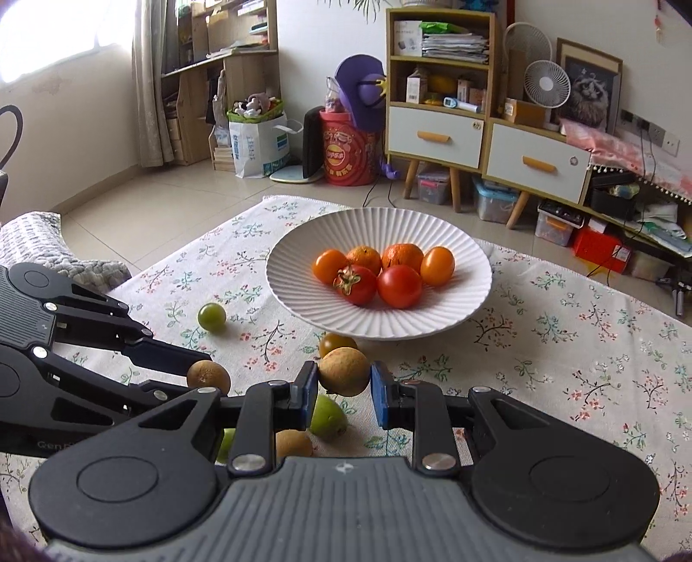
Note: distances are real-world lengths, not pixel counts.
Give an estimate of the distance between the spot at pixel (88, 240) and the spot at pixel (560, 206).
1.896 meters.
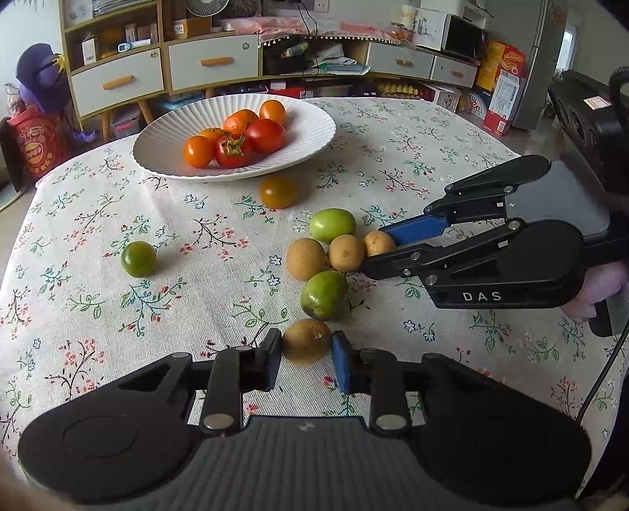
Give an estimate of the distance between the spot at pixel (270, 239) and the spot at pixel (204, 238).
0.050 meters.
